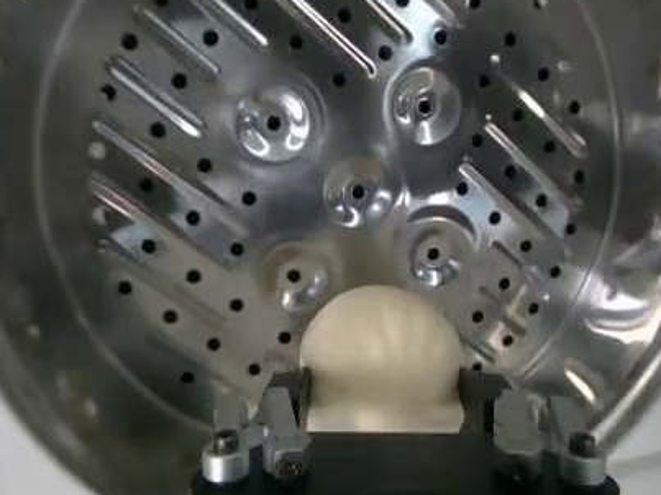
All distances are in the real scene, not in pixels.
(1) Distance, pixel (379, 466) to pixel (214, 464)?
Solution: ~1.8 in
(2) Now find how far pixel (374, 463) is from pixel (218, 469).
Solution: ~1.7 in
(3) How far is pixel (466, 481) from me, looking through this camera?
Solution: ~5.5 in
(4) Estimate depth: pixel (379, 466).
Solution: ~5.8 in
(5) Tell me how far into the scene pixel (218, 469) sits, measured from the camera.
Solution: ~5.5 in
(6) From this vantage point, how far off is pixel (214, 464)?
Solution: ~5.5 in
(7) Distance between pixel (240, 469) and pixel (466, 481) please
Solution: ~2.4 in
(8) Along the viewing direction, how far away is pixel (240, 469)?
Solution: ~5.6 in
